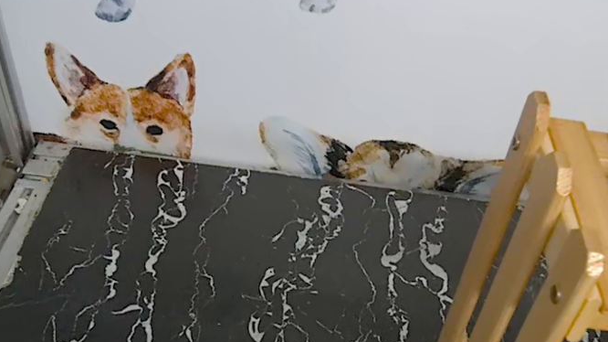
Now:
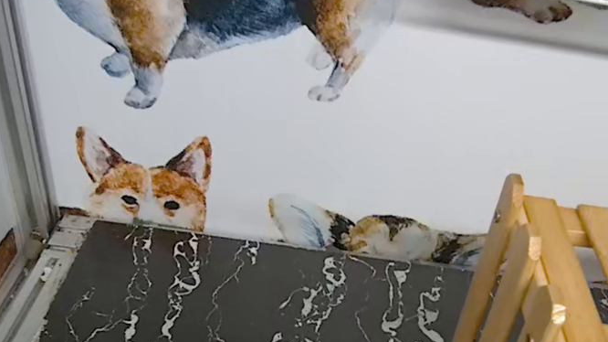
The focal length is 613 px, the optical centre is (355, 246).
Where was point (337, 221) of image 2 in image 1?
[333, 147]
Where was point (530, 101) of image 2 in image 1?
[547, 12]
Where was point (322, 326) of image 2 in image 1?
[318, 261]
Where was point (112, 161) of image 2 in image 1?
[87, 81]
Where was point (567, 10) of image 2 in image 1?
out of view
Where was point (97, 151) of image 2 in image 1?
[69, 70]
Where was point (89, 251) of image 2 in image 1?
[67, 181]
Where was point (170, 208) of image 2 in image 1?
[153, 133]
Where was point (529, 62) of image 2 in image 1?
out of view
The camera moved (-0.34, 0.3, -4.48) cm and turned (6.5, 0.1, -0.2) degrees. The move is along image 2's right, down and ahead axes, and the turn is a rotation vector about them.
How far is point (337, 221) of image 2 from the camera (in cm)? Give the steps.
In image 1: (333, 147)
Lens distortion: small, but non-square pixels can throw off triangulation
Estimated depth ≈ 70.8 cm
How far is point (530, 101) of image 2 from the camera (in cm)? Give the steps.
In image 1: (547, 12)
Lens distortion: small, but non-square pixels can throw off triangulation
Estimated depth ≈ 62.3 cm
